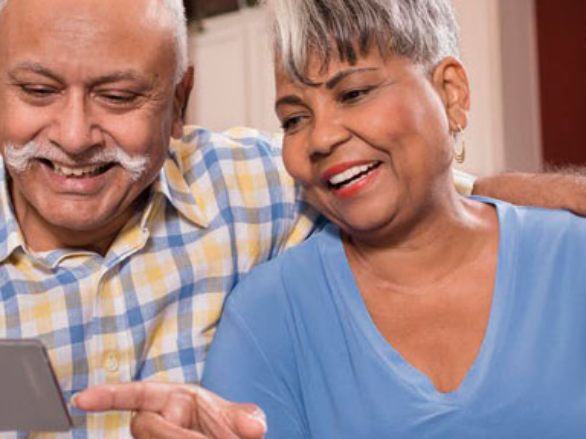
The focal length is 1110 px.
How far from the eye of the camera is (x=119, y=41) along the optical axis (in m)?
1.49

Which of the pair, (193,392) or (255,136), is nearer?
(193,392)

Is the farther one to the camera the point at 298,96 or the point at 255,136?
the point at 255,136

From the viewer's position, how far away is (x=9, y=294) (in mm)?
1541

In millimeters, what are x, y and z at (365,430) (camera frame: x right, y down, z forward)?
(88, 257, 1348)

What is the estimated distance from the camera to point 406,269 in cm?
147

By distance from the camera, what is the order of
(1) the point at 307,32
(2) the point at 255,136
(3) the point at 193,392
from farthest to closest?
(2) the point at 255,136, (1) the point at 307,32, (3) the point at 193,392

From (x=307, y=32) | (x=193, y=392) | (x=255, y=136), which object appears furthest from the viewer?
(x=255, y=136)

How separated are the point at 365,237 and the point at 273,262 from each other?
0.46ft

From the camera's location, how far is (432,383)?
136 cm

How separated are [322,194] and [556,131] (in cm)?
549

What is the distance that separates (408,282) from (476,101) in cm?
531

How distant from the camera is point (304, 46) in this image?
142cm

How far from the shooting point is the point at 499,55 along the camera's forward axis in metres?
6.52

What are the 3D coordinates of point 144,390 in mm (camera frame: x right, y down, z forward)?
(-136, 157, 1016)

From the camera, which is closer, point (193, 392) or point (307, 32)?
point (193, 392)

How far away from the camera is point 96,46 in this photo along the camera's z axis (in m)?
1.47

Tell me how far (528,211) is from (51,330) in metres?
0.68

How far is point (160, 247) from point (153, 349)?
5.8 inches

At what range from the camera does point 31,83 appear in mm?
1482

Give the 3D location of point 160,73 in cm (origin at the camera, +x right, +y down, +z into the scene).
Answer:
(-18, -20, 153)

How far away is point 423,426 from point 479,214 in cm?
33

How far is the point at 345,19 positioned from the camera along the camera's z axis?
4.61 ft
